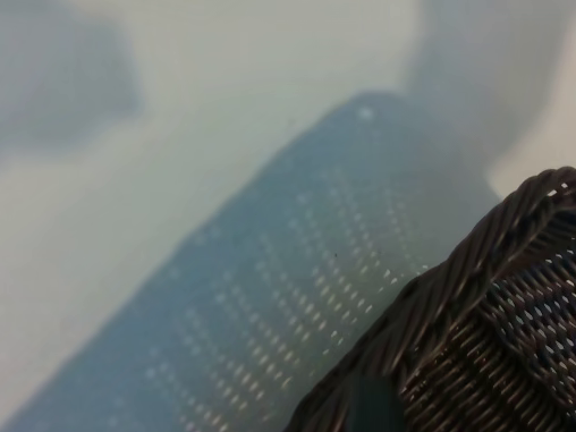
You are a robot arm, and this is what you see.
**Can you tell how far the surface at column 112, row 394 is from the camera? Use cm. Leave out the unit.**
17.7

**Give an estimate of the distance between the surface at column 61, row 219 and the surface at column 112, row 394. Use cm. Leave out the unit.**
5.4

**Distance from the surface at column 113, row 389 to the surface at column 193, row 380? Use cm. Leave out the unit.**
2.4

**Estimate the camera's range to the surface at column 61, row 219. Use cm. Leave out the unit.**
17.3

**Work out how far the surface at column 391, row 89 is from the surface at column 22, row 238. Use cm. Leave out the unit.**
13.2

**I'd like the distance from the camera to the surface at column 113, row 389. Use cm. Leave out the unit.**
17.7

**From where the camera stands, is the surface at column 22, row 238 or the surface at column 307, row 1 closer?**
surface at column 22, row 238

**From where this photo was taken, how far away is the surface at column 391, row 89? Use cm. Leave out the unit.**
21.1

